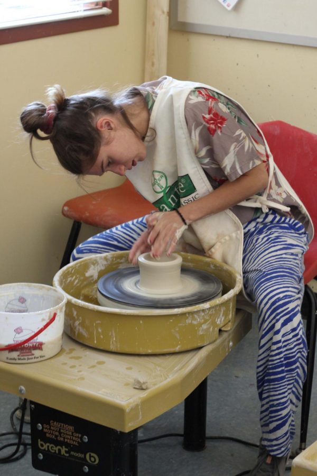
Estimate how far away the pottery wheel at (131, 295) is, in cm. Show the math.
Endpoints: (97, 287), (222, 287)
Physical size: about 31.0 cm
Size in pixels = 222 - 97 = 125 px
Focal length: about 1070 px
Depth = focal length * physical size / size in pixels = 1070 * 31.0 / 125 = 265.4 cm
